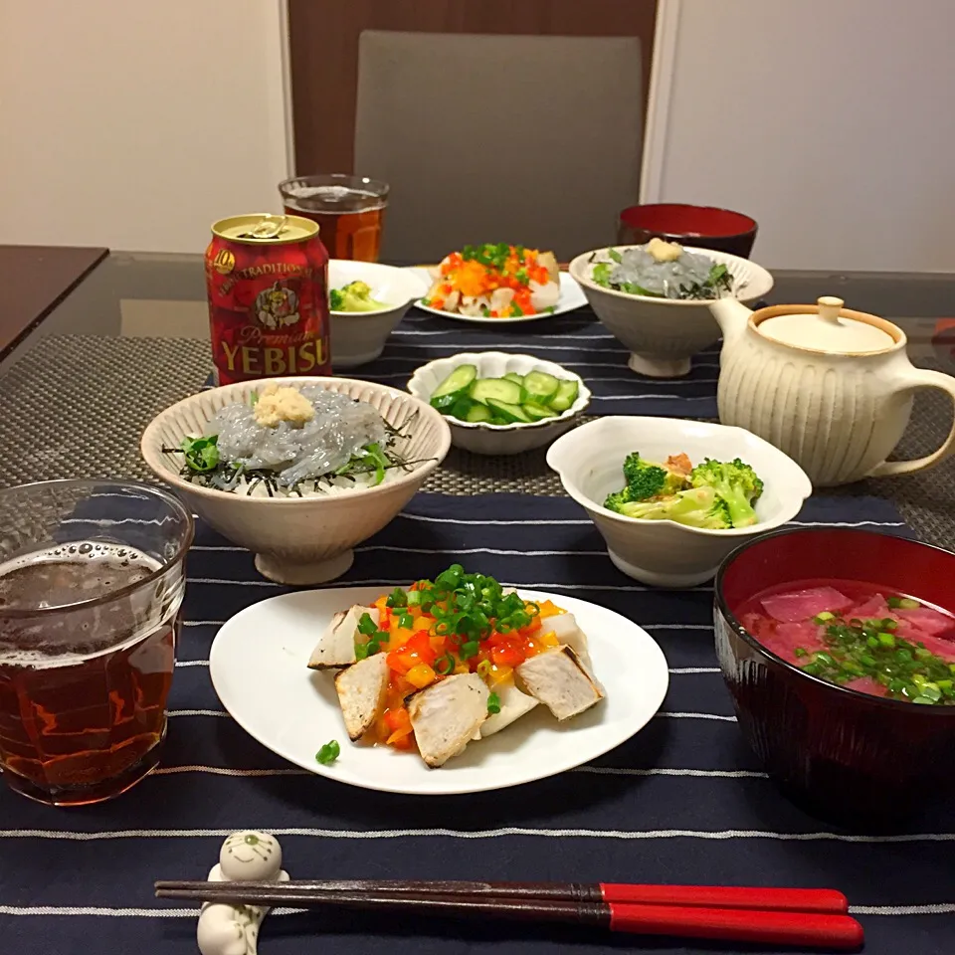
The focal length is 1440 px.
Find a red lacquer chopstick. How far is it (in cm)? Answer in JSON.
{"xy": [549, 911], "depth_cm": 49.9}
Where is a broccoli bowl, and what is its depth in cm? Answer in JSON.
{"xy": [676, 492], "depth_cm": 67.0}
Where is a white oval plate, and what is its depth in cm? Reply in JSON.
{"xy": [483, 766], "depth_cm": 54.3}
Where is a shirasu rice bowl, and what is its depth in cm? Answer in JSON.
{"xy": [293, 446], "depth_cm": 65.5}
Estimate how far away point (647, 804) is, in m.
0.548
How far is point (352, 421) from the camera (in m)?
0.669
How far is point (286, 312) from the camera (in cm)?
73.9
